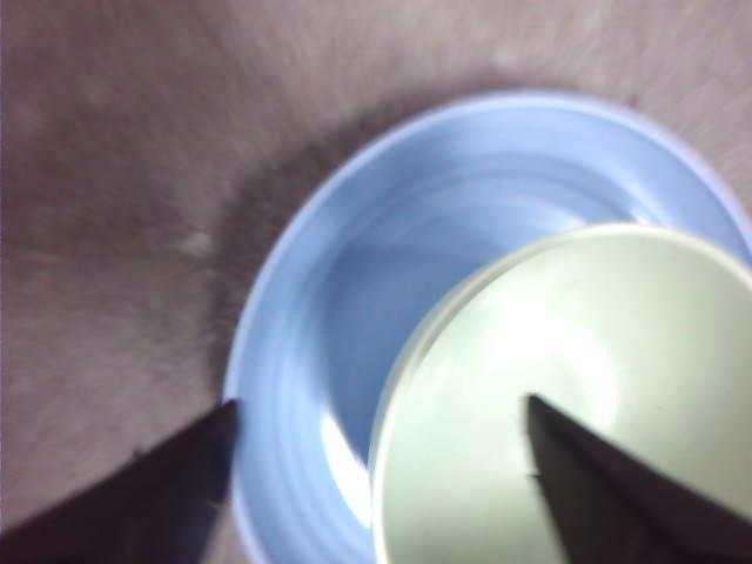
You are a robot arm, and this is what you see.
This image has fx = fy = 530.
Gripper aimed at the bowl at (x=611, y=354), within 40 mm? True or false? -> false
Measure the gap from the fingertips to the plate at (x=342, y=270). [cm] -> 6.2 cm
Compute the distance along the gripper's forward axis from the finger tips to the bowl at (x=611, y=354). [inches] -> 2.7 in
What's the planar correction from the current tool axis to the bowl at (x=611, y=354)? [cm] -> 8.1 cm to the right, then 2.2 cm down
